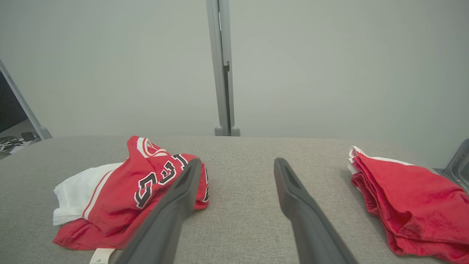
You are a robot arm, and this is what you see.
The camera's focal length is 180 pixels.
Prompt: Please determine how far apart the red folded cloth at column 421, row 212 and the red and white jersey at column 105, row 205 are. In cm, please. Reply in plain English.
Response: Somewhere around 38.8cm.

